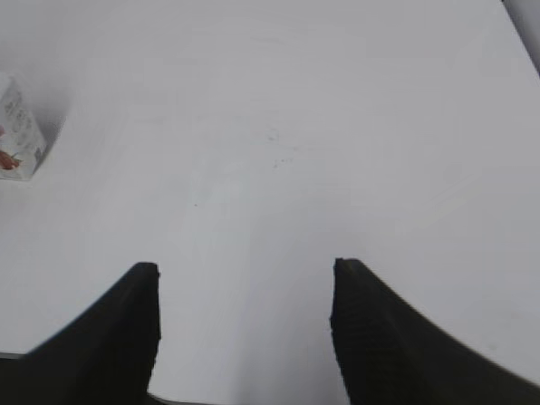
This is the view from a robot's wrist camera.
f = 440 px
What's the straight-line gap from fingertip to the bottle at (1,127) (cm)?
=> 36.2
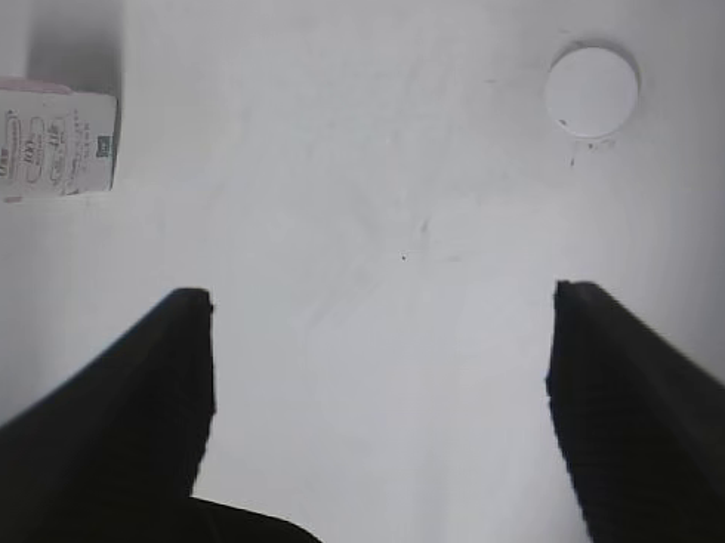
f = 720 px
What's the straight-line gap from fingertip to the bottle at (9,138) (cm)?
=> 26.5
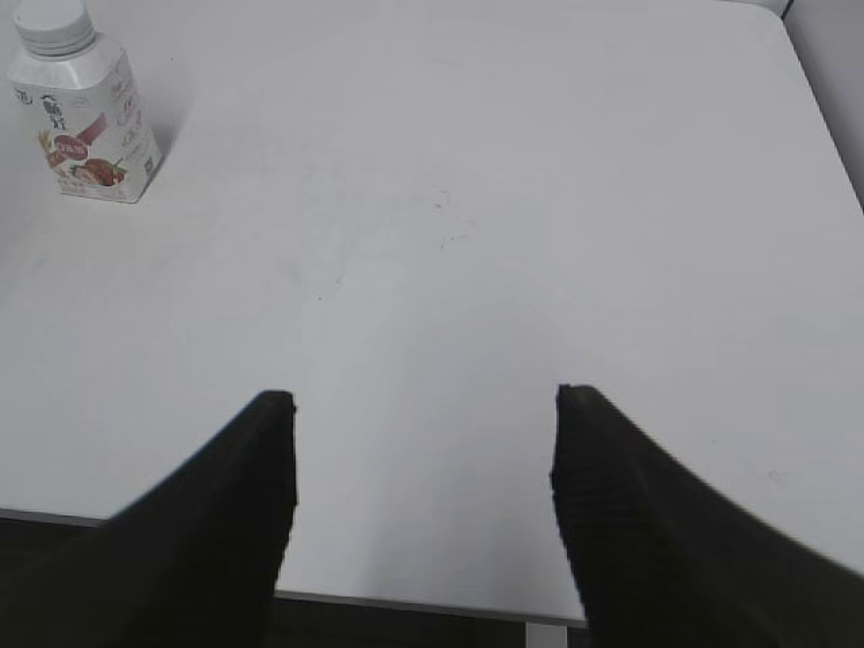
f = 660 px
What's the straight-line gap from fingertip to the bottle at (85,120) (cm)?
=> 37.3
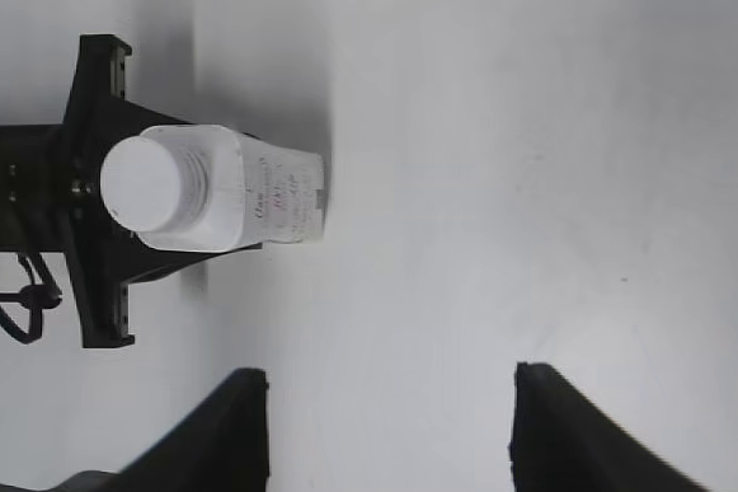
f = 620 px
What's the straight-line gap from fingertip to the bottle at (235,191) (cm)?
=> 19.6
